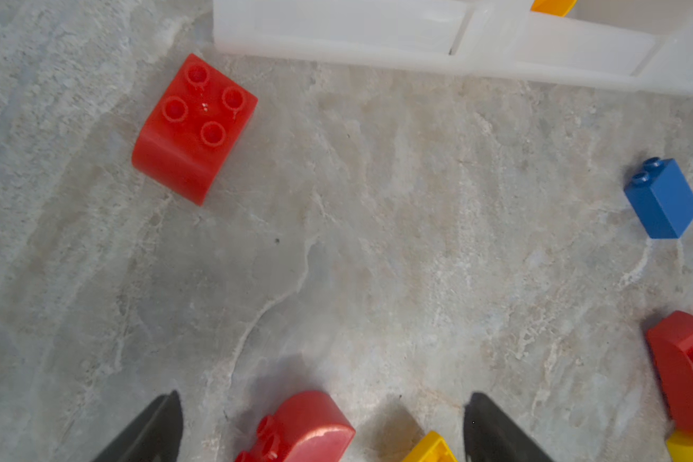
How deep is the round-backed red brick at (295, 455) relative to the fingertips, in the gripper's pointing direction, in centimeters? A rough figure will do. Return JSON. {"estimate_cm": 2}
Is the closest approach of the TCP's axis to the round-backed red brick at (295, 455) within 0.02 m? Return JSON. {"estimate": false}
